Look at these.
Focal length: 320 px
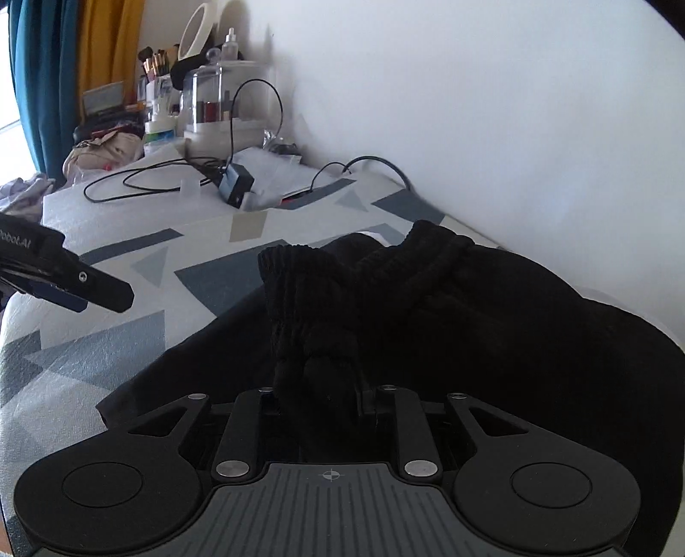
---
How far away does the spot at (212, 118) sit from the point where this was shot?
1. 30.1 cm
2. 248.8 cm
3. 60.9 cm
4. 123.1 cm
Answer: 3. 60.9 cm
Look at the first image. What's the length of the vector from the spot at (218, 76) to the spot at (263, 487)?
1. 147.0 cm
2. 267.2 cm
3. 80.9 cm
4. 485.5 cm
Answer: 3. 80.9 cm
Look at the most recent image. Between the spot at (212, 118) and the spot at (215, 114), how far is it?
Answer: 1.4 cm
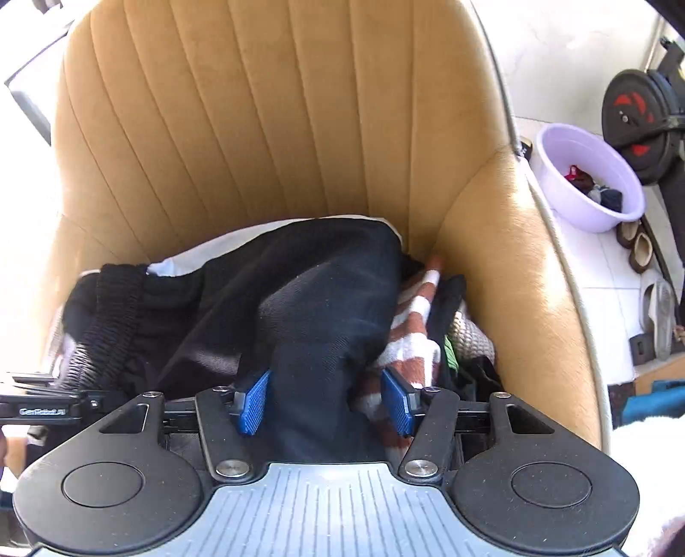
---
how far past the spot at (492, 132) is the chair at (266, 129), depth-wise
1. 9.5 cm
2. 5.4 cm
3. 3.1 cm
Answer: 2. 5.4 cm
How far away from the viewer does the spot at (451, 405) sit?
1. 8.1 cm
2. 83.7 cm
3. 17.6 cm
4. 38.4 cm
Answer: 1. 8.1 cm
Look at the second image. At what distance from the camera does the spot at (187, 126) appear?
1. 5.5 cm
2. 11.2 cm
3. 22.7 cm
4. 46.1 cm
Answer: 3. 22.7 cm
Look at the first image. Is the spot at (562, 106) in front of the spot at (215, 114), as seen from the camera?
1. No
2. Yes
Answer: 2. Yes
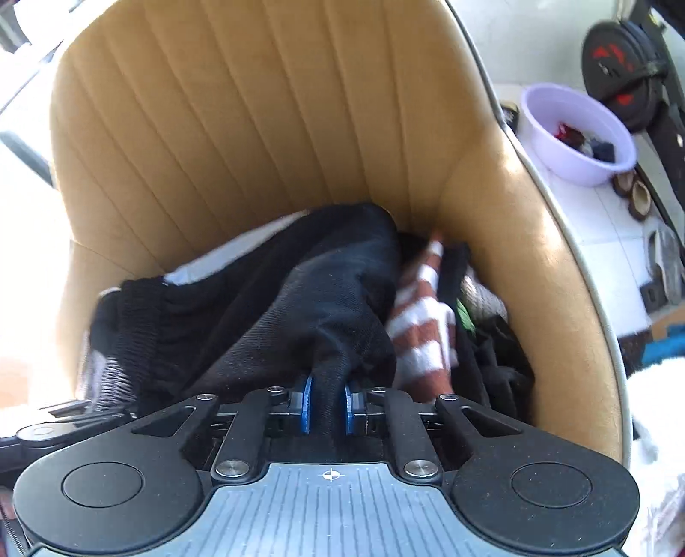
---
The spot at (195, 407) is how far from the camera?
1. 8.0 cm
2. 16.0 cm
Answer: 1. 8.0 cm
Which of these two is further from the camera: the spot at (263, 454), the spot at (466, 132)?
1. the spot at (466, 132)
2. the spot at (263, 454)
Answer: 1. the spot at (466, 132)
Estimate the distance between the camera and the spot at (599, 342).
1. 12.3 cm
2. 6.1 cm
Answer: 1. 12.3 cm
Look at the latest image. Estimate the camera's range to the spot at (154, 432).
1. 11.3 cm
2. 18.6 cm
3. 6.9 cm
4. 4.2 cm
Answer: 3. 6.9 cm
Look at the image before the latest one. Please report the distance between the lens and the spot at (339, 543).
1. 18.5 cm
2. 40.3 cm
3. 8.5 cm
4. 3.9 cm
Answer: 4. 3.9 cm
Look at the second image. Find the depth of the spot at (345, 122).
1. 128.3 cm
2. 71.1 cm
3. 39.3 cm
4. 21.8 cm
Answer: 4. 21.8 cm
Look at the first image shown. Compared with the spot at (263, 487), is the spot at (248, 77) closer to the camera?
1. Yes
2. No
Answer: 2. No
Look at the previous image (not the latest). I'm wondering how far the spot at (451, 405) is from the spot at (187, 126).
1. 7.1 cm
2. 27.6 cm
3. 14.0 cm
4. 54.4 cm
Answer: 2. 27.6 cm
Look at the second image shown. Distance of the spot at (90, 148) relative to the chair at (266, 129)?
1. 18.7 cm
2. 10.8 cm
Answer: 1. 18.7 cm
